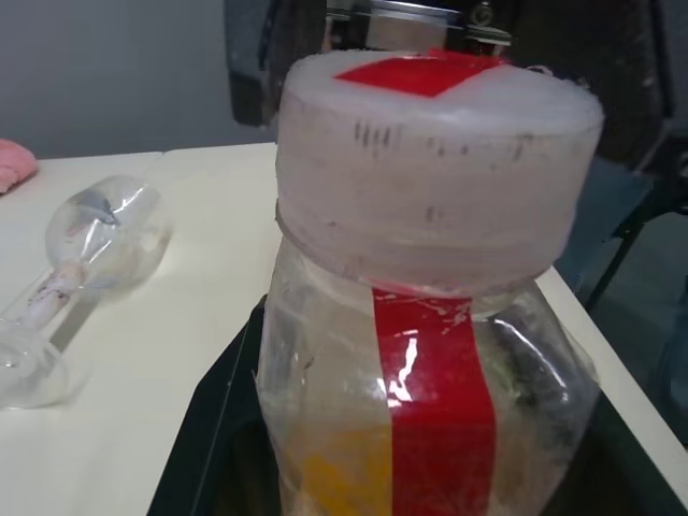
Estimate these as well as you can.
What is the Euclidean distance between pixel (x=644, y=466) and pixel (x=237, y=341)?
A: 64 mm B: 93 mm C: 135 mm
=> A
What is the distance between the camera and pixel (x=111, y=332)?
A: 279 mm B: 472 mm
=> A
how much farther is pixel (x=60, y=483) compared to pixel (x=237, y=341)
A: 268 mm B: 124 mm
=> B
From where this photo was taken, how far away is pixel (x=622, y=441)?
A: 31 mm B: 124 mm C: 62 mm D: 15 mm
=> C
